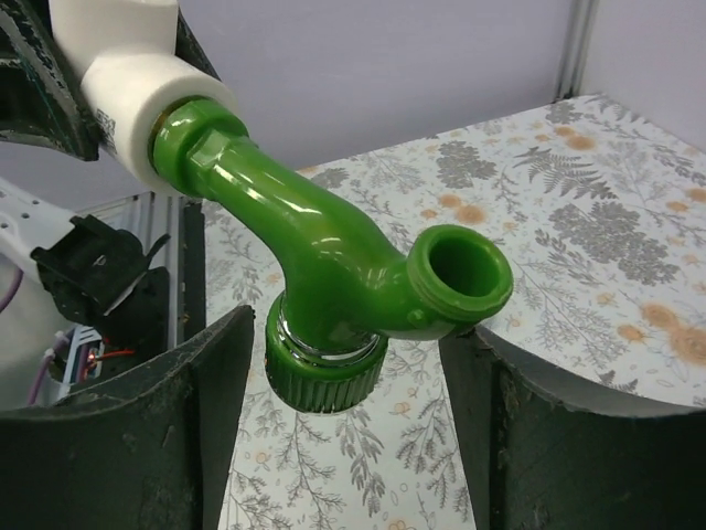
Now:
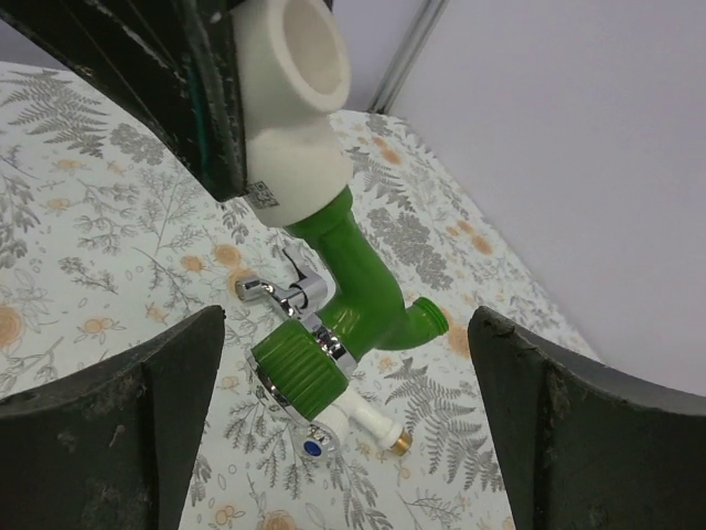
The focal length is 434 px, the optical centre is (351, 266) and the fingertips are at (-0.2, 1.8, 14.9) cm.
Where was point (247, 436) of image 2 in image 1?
[417, 458]
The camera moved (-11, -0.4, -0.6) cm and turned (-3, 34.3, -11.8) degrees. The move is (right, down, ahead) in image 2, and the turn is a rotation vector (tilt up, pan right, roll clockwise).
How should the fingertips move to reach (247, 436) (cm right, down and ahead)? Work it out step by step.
In image 1: (417, 458)
Lens distortion: small
Corrected for the turn = (417, 458) rotated by (3, -34.3, 11.8) degrees = (101, 434)
Parallax in x = 101 - 247 = -146 px
Pixels from centre = 101 - 351 = -250 px
Depth = (focal length * move right - pixels from centre * move ahead) / parallax = (434 * (-11) - (-250) * (-0.6)) / (-146) = (-4774 - 150) / (-146) = -4924 / (-146) = 33.7 cm
Right of the camera = (x - centre x) * depth / focal length = (247 - 351) * 33.7 / 434 = -8.1 cm
Down from the camera = (y - centre y) * depth / focal length = (436 - 266) * 33.7 / 434 = 13.2 cm
From the fingertips = (right, down, depth) - fingertips = (-8.1, 13.2, 33.7) - (-0.2, 1.8, 14.9) = (-7.9, 11.4, 18.8) cm
Is that point where the fingertips would close? no
